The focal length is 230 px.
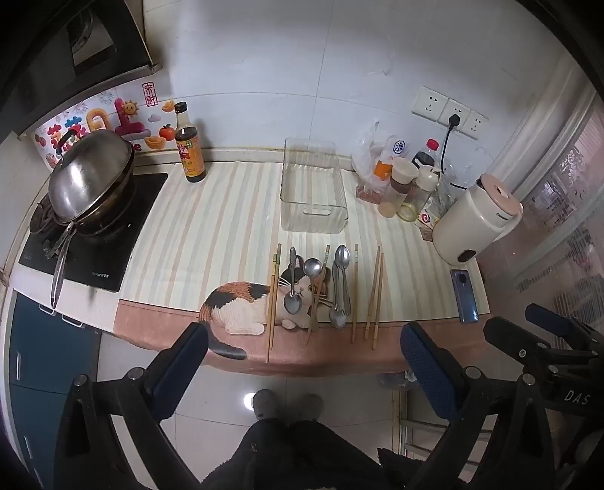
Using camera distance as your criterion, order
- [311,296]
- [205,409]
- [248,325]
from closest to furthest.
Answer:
[248,325] → [311,296] → [205,409]

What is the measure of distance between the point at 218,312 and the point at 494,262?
0.869 meters

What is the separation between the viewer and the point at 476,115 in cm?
44.5

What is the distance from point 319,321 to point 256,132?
0.535 meters

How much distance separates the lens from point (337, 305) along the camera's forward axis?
0.475m

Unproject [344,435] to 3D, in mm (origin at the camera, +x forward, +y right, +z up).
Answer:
(936, 217, -947)

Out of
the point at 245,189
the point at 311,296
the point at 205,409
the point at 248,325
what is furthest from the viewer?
the point at 205,409

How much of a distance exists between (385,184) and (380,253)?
8.04 inches

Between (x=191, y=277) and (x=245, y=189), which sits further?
(x=245, y=189)

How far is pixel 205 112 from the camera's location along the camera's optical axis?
1.700 feet

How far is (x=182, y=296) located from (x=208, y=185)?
12.88 inches

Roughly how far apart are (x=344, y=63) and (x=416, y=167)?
317 millimetres

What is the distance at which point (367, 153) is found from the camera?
0.554 metres

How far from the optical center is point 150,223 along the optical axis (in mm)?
517

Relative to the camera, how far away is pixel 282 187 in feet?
1.993

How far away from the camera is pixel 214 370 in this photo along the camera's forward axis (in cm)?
103.9

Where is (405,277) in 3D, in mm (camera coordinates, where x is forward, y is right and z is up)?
(528, 251, -54)

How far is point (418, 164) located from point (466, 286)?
36.1cm

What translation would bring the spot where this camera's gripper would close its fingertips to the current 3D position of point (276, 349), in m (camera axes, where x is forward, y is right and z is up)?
(0.287, -0.049, -0.146)

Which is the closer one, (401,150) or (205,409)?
(401,150)

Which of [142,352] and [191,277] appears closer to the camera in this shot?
[191,277]

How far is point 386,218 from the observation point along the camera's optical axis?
61.6 centimetres

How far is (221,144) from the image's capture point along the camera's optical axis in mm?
624

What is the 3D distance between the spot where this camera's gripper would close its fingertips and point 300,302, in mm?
344

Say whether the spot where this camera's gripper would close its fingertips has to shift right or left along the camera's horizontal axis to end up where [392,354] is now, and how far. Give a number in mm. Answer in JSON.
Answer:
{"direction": "right", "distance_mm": 188}

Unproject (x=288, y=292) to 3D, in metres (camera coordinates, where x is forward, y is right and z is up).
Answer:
(0.478, -0.029, -0.077)

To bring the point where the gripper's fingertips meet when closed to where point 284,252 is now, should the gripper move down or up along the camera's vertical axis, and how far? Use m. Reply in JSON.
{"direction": "up", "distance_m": 0.041}
